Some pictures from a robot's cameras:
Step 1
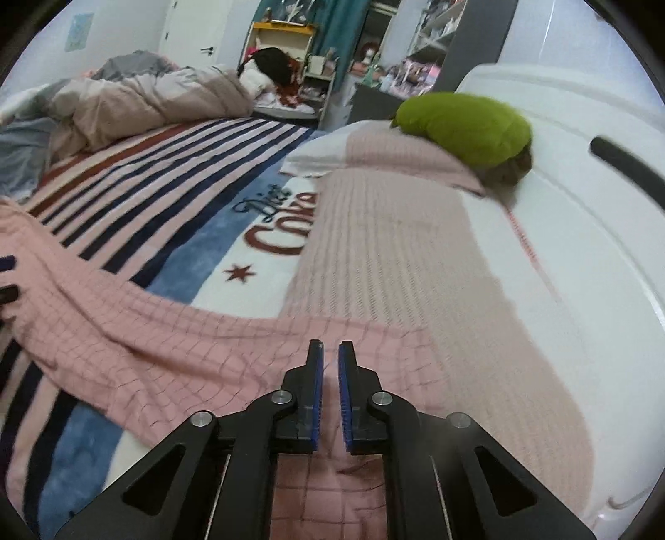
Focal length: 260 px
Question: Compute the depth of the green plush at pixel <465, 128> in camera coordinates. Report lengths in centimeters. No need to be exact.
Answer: 40

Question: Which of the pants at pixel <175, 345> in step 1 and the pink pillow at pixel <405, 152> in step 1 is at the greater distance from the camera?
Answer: pink pillow

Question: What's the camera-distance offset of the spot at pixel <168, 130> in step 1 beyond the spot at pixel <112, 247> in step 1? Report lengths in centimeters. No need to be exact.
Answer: 38

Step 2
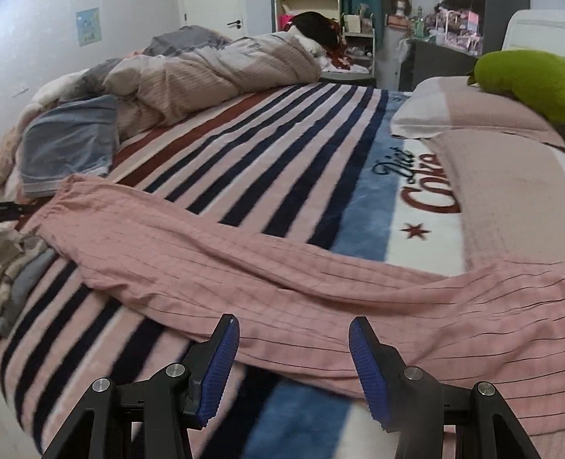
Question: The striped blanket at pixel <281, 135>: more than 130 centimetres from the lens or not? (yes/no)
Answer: No

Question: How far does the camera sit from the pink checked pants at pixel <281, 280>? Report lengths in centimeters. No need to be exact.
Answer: 26

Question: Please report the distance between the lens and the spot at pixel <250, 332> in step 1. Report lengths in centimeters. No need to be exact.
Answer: 22

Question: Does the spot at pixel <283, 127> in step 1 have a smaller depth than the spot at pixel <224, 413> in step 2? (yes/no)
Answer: No

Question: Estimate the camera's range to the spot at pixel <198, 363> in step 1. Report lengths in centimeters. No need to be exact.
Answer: 17

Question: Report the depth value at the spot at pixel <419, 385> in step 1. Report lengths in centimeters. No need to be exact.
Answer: 15

